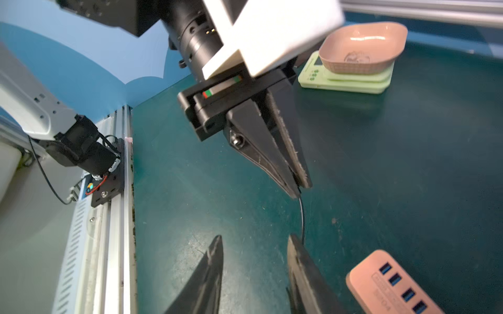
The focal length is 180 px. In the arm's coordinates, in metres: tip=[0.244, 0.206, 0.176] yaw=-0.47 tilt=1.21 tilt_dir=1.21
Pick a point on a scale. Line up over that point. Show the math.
Scale: at (315, 76)
Spot straight below the gripper: (287, 287)
Offset right in the image ≈ 0.115 m
Offset up in the image ≈ 0.378 m
Image right, in the arm's axes = (cos(yaw), sin(yaw)) = (cos(-0.47), sin(-0.47)) = (0.892, -0.453)
Image up, in the arm's axes = (-sin(yaw), cos(yaw)) = (0.453, 0.892)
Move = offset right * image right + offset up * image up = 0.115 * (0.892, -0.453) + 0.378 * (0.453, 0.892) = (0.274, 0.285) m
Goal = tip + move = (0.244, 0.206) + (0.274, 0.285) = (0.518, 0.491) m
Length of the move = sqrt(0.274^2 + 0.285^2) = 0.395 m
Already lined up (within 0.02 m)? 0.395 >= 0.02, so no
